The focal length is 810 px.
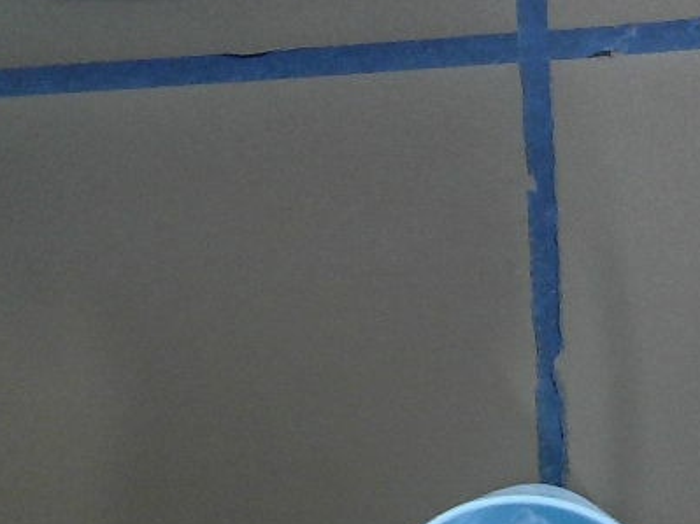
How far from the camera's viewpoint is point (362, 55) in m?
0.268

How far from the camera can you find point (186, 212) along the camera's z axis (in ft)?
0.913

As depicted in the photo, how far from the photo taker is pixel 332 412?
268mm

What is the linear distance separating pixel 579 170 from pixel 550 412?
0.257 feet

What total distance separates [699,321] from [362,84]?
0.133m

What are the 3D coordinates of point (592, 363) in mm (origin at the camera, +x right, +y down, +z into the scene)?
(77, 33, 252)

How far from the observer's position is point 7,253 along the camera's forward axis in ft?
0.950

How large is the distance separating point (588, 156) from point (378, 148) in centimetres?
6.8

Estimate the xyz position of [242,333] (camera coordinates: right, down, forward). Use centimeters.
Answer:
(-3.5, 2.4, 27.4)

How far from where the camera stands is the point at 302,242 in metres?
0.271

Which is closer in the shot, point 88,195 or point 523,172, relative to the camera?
point 523,172

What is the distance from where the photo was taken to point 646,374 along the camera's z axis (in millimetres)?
249

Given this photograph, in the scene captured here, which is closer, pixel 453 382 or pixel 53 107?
pixel 453 382

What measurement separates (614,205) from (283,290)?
11.1 centimetres

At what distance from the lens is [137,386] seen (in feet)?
0.919

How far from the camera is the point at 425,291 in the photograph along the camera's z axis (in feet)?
0.862

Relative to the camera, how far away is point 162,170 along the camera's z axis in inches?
11.02

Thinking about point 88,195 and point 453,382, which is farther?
point 88,195

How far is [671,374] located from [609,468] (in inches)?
1.41

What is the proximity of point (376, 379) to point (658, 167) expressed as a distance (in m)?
0.114

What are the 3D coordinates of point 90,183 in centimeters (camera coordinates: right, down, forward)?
(-8.7, -2.7, 28.5)
